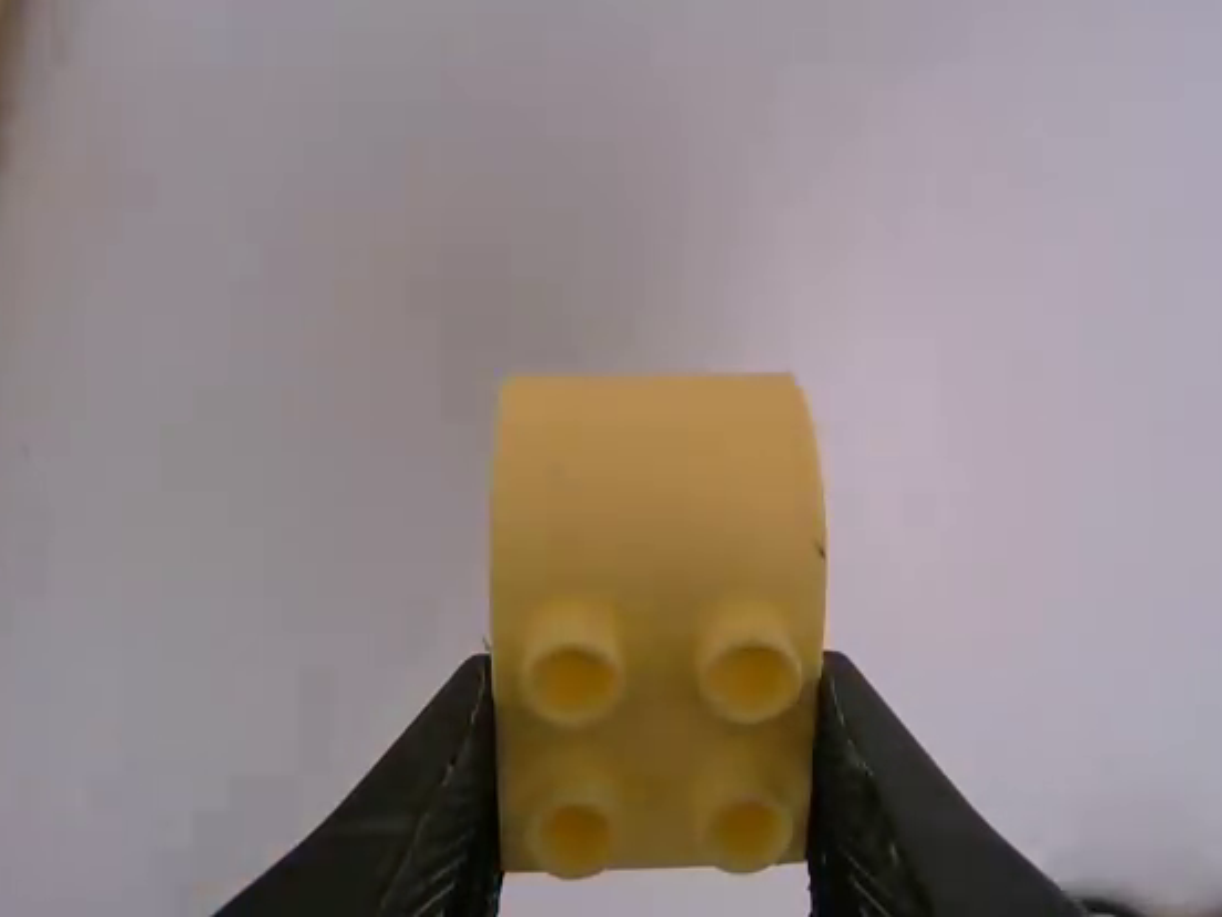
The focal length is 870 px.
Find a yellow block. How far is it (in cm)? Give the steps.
Location: (658, 501)
Endpoints: (658, 377), (658, 867)
Apparent size = 867 - 377 = 490 px
Real size ≈ 5.1 cm
Depth = focal length · real size / apparent size = 870 · 5.1 / 490 = 9.1 cm
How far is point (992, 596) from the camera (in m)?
0.204
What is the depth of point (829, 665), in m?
0.089
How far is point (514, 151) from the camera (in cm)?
18.0
